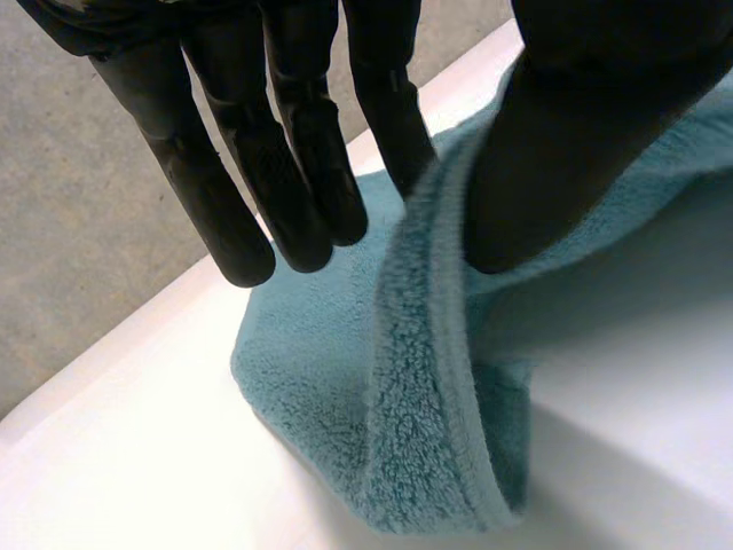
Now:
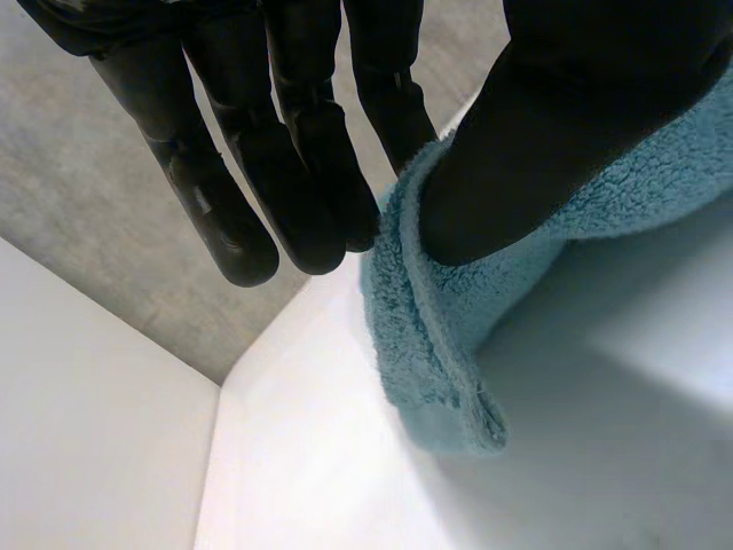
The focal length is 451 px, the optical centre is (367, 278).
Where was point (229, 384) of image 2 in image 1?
[0, 430]
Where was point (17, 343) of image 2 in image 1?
out of view
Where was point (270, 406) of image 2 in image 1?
[36, 463]
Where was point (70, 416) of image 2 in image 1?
out of view
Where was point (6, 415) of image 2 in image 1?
out of view
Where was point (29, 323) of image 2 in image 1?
out of view
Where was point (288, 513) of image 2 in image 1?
out of view
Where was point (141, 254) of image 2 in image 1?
out of view
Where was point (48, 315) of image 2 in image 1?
out of view
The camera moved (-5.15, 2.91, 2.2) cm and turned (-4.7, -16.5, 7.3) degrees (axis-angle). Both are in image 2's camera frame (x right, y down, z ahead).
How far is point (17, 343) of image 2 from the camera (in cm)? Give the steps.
Match in image 1: out of view, so can't triangulate
Depth ≈ 44.2 cm
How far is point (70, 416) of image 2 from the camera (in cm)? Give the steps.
Match in image 1: out of view, so can't triangulate
Depth ≈ 41.1 cm
